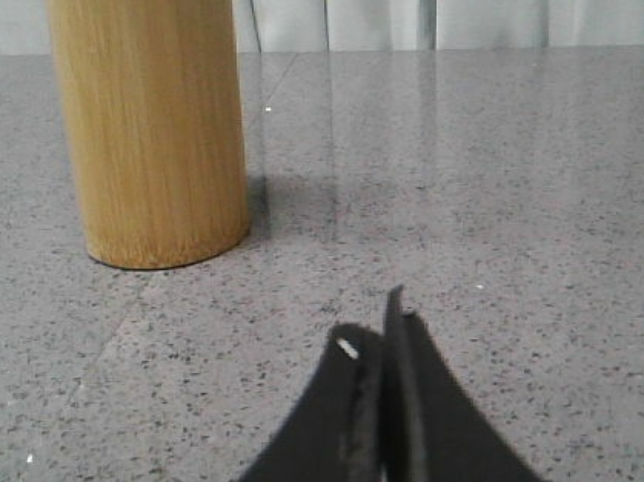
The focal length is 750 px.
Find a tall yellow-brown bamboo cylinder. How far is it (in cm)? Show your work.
Location: (143, 49)
Endpoints: (64, 124), (240, 107)
Apparent size = sqrt((240 - 64)^2 + (124 - 107)^2) = 177 px
Physical size ≈ 7.8 cm
Distance from the camera = focal length * physical size / apparent size = 750 * 7.8 / 177 = 33.1 cm
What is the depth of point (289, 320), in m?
0.310
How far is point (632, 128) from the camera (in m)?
0.520
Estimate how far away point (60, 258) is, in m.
0.367
